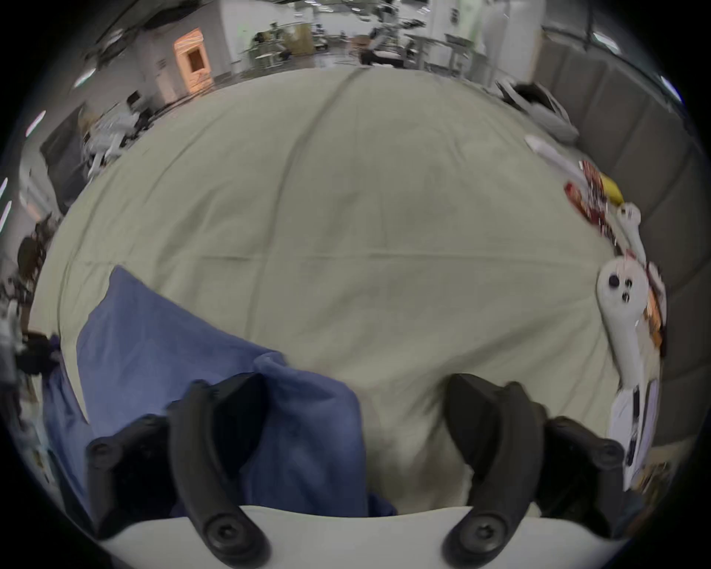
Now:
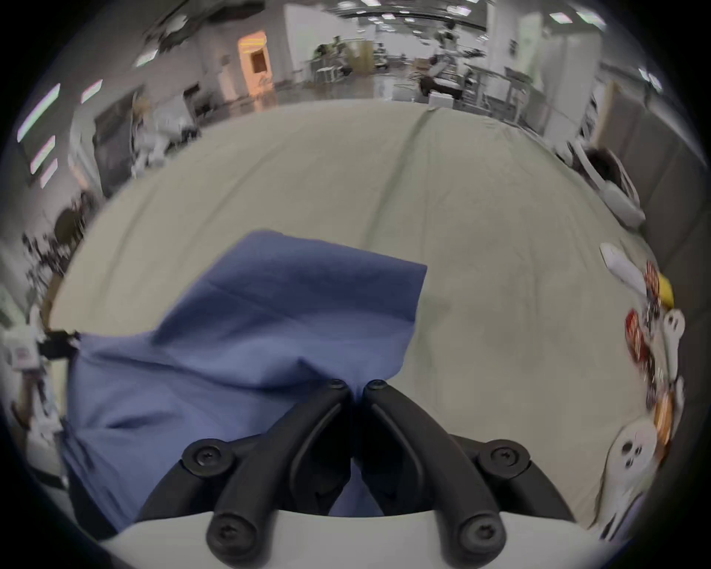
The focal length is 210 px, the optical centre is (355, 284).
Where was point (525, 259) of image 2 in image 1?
[441, 134]
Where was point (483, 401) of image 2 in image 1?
[421, 202]
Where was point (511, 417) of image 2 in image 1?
[457, 218]
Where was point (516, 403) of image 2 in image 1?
[457, 208]
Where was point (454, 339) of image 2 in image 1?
[382, 165]
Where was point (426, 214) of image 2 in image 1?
[353, 113]
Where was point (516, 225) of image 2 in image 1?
[432, 119]
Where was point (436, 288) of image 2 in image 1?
[362, 142]
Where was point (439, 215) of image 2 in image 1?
[363, 112]
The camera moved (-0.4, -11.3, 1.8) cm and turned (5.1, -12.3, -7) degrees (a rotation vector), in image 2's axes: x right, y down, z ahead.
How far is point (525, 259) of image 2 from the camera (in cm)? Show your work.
Same point in image 1: (441, 134)
Lens distortion: too large to triangulate
Depth ≈ 15.2 cm
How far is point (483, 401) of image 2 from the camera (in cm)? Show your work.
Same point in image 1: (421, 202)
Lens distortion: too large to triangulate
Depth ≈ 10.7 cm
